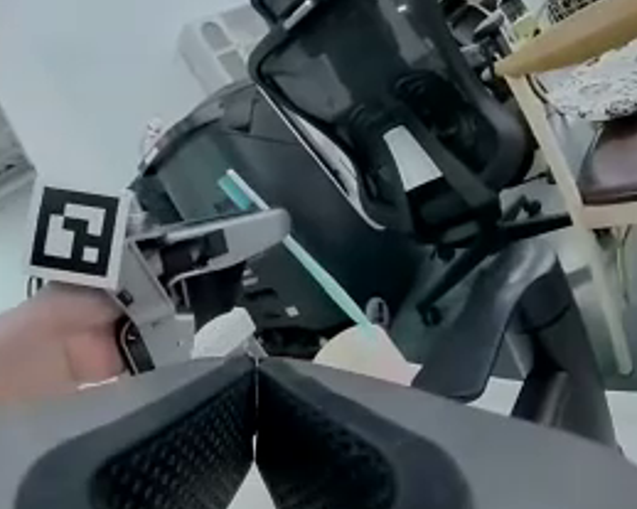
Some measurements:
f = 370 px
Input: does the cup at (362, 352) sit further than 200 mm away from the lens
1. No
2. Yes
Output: 2.
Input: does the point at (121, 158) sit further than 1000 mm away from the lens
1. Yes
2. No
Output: 1.
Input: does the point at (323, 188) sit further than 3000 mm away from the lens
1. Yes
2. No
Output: 2.
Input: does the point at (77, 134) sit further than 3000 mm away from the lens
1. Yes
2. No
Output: 2.
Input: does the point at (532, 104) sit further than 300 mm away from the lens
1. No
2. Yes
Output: 2.
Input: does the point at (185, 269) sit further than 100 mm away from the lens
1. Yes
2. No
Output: 1.
